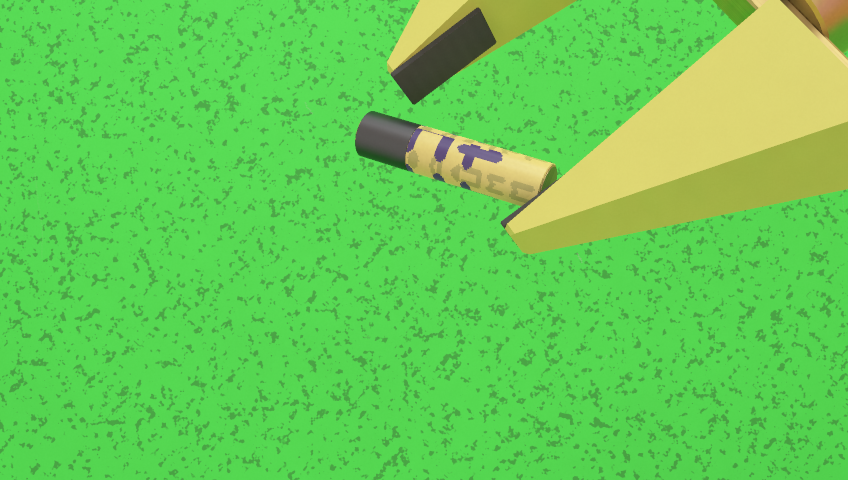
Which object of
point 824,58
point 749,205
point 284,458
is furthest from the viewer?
point 284,458

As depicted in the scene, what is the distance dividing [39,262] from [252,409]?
10.7cm

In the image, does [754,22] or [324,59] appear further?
[324,59]

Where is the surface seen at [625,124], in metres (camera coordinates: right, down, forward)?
(0.039, -0.022, 0.199)

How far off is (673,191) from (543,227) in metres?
0.03

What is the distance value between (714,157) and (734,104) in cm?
1.0

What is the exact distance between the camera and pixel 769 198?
213mm

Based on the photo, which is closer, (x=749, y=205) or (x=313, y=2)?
(x=749, y=205)

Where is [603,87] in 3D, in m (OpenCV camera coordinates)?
(0.075, -0.064, 0.432)

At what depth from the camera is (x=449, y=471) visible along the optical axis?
413 millimetres

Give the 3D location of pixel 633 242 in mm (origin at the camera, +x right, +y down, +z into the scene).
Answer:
(86, 1, 424)

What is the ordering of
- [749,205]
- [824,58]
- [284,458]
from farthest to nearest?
1. [284,458]
2. [749,205]
3. [824,58]

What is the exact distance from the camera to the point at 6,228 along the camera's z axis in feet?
1.39

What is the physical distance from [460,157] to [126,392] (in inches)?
9.86

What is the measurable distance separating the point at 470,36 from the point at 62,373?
0.27 m

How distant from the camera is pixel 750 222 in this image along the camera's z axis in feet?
1.40

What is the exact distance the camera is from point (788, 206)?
42.6cm

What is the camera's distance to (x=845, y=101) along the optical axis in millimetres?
181

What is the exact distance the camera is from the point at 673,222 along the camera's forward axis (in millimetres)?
216

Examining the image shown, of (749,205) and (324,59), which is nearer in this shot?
(749,205)

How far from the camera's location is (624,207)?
0.20m

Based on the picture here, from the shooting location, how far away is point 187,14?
436 millimetres

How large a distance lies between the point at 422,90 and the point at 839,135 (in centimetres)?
9.1
